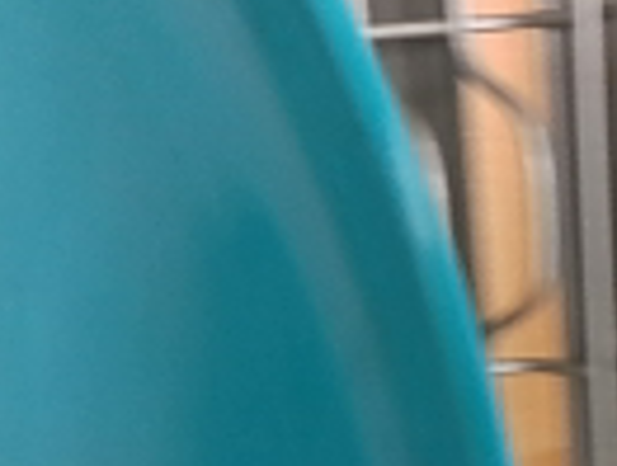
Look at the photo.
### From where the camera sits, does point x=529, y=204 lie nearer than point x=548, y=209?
no

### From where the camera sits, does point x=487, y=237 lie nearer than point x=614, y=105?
no

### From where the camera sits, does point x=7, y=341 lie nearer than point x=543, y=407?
yes

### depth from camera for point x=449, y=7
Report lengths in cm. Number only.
37.7

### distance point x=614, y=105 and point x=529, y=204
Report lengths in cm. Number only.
6.7

